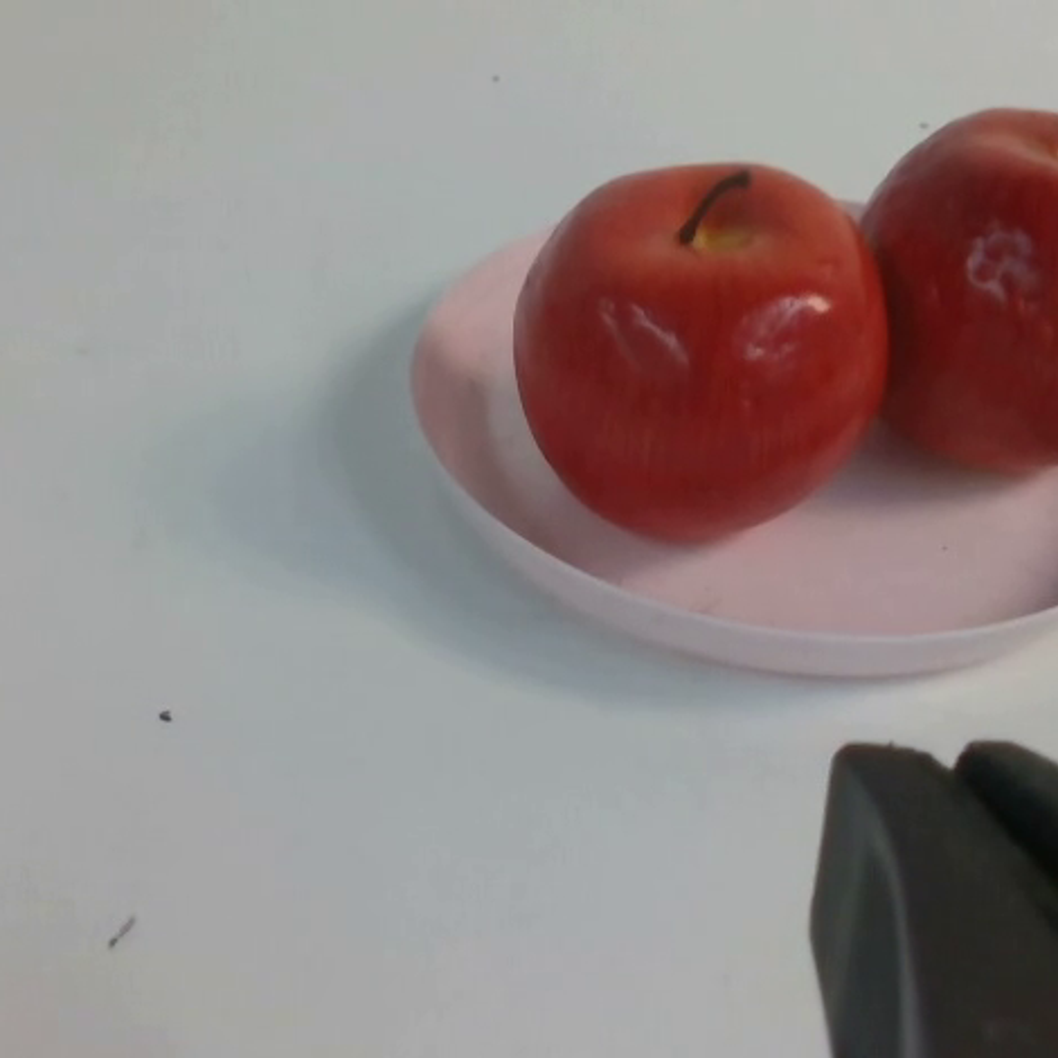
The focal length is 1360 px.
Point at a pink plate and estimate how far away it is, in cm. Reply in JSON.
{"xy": [910, 568], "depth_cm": 30.6}
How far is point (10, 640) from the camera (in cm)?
30.3
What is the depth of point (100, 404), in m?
0.367
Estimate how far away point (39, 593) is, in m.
0.313
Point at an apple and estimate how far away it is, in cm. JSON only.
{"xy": [701, 336], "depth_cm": 26.4}
